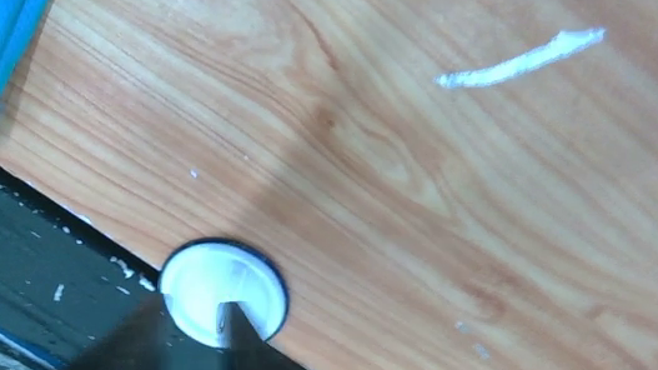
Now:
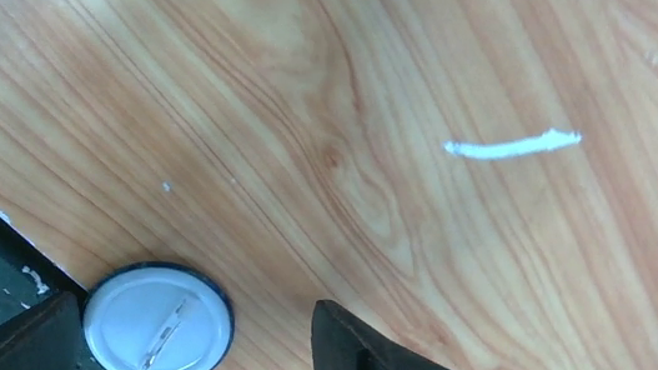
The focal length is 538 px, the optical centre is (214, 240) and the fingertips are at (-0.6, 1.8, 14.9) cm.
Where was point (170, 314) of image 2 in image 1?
[227, 281]
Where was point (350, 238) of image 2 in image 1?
[371, 191]
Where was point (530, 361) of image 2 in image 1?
[637, 296]
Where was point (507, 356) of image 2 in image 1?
[602, 293]
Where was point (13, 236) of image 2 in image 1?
[97, 235]
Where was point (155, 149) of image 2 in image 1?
[176, 145]
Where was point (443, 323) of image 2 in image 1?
[506, 263]
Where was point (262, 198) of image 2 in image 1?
[276, 168]
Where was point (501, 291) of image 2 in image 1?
[565, 221]
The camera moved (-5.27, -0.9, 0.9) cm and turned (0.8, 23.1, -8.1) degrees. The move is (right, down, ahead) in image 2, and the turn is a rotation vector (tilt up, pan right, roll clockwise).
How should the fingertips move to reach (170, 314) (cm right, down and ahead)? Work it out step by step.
In image 1: (227, 281)
Lens distortion: small
With the camera's turn undone = (227, 281) rotated by (-0.8, -23.1, 8.1) degrees = (-7, 277)
Parallax in x = -7 - 170 = -177 px
Pixels from centre = -7 - 214 = -221 px
Depth = (focal length * move right - pixels from centre * move ahead) / parallax = (538 * (-5.27) - (-221) * 0.9) / (-177) = (-2835.26 - (-198.9)) / (-177) = -2636.36 / (-177) = 14.9 cm
Right of the camera = (x - centre x) * depth / focal length = (170 - 214) * 14.9 / 538 = -1.2 cm
Down from the camera = (y - centre y) * depth / focal length = (314 - 240) * 14.9 / 538 = 2.0 cm
Offset = (right, down, depth) - fingertips = (-1.2, 2.0, 14.9) - (-0.6, 1.8, 14.9) = (-0.6, 0.2, 0.0) cm
Between the fingers? yes
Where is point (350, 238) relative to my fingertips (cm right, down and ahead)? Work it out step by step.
In image 1: (371, 191)
Lens distortion: small
With the camera's turn undone = (371, 191) rotated by (-0.8, -23.1, 8.1) degrees = (155, 207)
Parallax in x = 155 - 350 = -195 px
Pixels from centre = 155 - 214 = -59 px
Depth = (focal length * move right - pixels from centre * move ahead) / parallax = (538 * (-5.27) - (-59) * 0.9) / (-195) = (-2835.26 - (-53.1)) / (-195) = -2782.16 / (-195) = 14.3 cm
Right of the camera = (x - centre x) * depth / focal length = (350 - 214) * 14.3 / 538 = 3.6 cm
Down from the camera = (y - centre y) * depth / focal length = (238 - 240) * 14.3 / 538 = -0.1 cm
Offset = (right, down, depth) - fingertips = (3.6, -0.1, 14.3) - (-0.6, 1.8, 14.9) = (4.2, -1.9, -0.6) cm
Between the fingers? maybe
